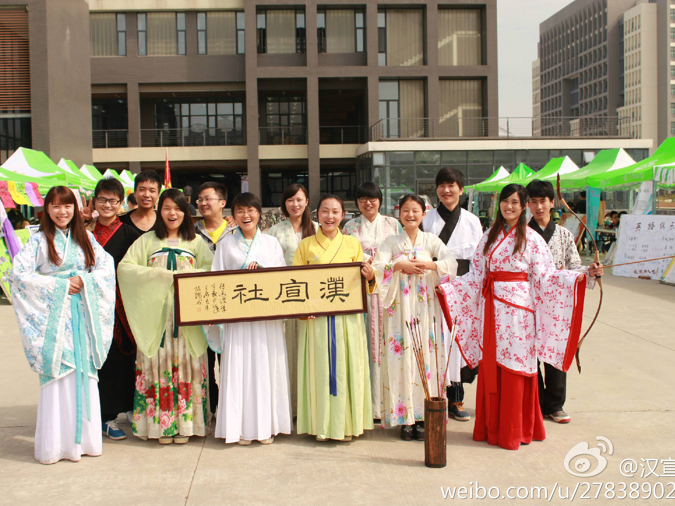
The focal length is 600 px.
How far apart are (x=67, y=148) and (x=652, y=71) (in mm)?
77357

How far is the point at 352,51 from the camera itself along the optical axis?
27037 millimetres

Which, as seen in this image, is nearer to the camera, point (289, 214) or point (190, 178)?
point (289, 214)

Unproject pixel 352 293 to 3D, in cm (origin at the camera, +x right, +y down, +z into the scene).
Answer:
(9, 24, 352)

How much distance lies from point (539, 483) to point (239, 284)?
75.0 inches

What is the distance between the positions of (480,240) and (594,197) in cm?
1267

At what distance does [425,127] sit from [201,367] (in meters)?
24.6

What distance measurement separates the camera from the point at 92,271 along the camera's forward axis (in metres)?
3.45

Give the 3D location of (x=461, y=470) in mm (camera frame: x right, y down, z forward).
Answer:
(652, 1147, 3156)

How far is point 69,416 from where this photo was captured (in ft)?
10.9

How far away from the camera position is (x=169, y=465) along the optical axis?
3258 mm

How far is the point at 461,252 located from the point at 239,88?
2498cm

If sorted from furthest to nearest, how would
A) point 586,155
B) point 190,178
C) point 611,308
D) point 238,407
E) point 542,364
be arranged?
point 190,178, point 586,155, point 611,308, point 542,364, point 238,407

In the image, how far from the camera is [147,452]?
3.47 m

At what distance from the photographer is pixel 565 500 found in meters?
2.84

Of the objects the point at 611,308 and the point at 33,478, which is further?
the point at 611,308

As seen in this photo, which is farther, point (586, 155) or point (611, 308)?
point (586, 155)

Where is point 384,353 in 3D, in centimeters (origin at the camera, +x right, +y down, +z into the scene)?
(28, 62, 366)

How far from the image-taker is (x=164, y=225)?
3.61 meters

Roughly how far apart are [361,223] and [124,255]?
1.55 m

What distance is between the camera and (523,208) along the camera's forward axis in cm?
351

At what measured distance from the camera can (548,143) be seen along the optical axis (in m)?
24.9

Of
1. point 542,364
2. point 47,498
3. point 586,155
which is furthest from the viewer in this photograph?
point 586,155
